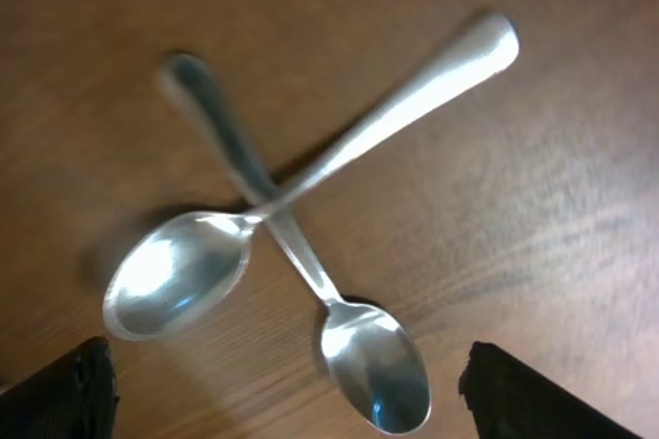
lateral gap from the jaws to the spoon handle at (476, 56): right: 72 mm
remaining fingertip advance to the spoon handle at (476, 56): 111 mm
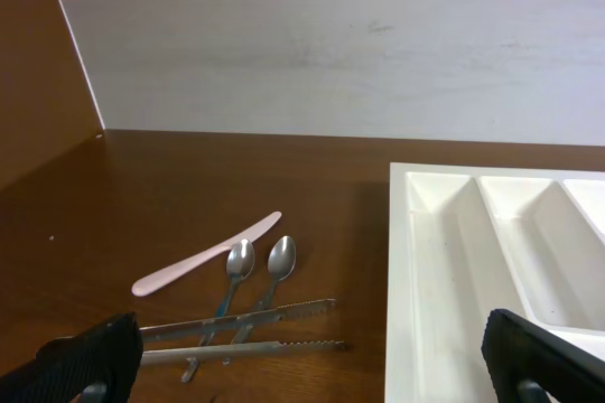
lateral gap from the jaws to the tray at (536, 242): right: 232 mm
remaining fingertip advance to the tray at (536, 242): 252 mm
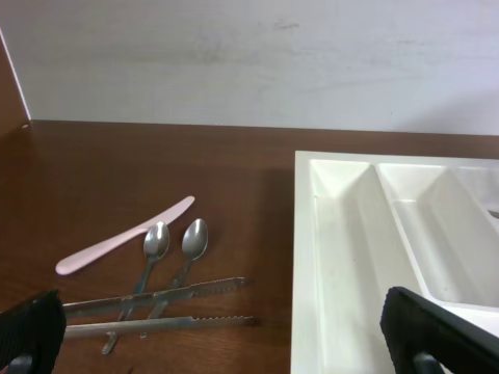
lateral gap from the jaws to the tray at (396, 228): right: 155 mm
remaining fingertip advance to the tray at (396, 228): 187 mm
